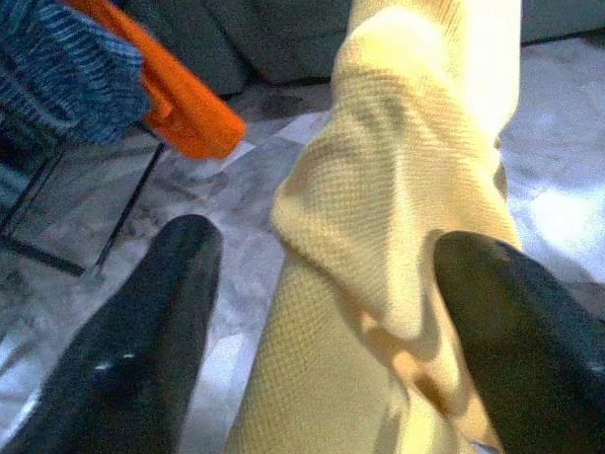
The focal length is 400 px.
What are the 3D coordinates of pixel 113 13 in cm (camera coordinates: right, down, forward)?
(-37.1, -41.8, 77.2)

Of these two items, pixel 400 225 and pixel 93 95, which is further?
pixel 93 95

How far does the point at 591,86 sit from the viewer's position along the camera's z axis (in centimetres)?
89.8

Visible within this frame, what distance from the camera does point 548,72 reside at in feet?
3.10

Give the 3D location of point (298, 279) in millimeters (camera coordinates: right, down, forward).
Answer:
(-1, 11, 82)

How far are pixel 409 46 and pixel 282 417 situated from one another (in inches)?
3.43

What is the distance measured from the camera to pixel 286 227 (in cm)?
8.3

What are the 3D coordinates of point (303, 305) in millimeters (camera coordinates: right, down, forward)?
(0, 16, 81)

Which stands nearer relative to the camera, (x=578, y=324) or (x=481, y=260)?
(x=578, y=324)

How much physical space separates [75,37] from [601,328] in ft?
2.86

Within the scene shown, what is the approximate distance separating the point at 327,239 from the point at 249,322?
0.89m

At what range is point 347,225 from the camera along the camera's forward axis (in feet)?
0.28

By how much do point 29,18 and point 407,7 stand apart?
0.83 m

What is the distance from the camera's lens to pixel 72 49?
2.385 ft

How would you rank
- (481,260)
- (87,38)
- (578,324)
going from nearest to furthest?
(578,324) → (481,260) → (87,38)

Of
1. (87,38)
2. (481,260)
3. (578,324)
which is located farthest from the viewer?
(87,38)

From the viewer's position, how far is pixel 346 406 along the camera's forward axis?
8.8 cm

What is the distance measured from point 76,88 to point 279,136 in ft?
1.78

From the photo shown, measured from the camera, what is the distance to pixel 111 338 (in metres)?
0.06

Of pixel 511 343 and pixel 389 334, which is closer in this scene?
pixel 511 343

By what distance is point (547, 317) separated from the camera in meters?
0.06

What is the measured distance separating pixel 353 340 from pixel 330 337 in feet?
0.04

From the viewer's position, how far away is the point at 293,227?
0.08 metres
